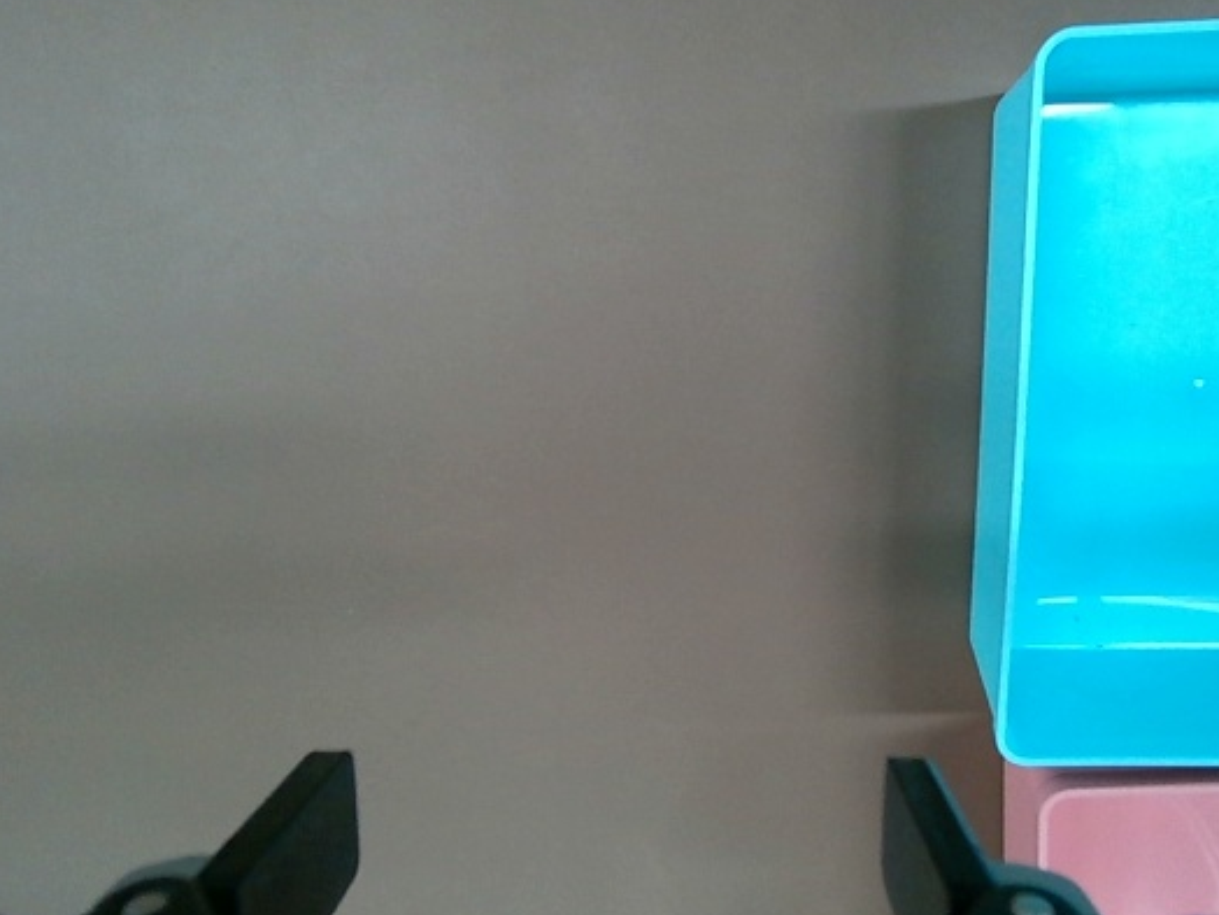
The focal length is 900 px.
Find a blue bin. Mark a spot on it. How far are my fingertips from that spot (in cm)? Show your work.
Where the fingertips would meet: at (628, 778), depth ≈ 16.4 cm
Blue bin: at (1206, 708), depth ≈ 44.4 cm
Ahead = object depth - fingertip depth = 44.4 - 16.4 = 28.0 cm
Right of the fingertips ≈ 26.9 cm
Down from the fingertips ≈ 6.9 cm
Total distance = √(ahead² + right² + down²) = √(28.0² + 26.9² + 6.9²) = 39.4 cm
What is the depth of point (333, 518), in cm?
51.3
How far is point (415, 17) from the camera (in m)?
0.444
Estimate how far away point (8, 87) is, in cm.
46.5
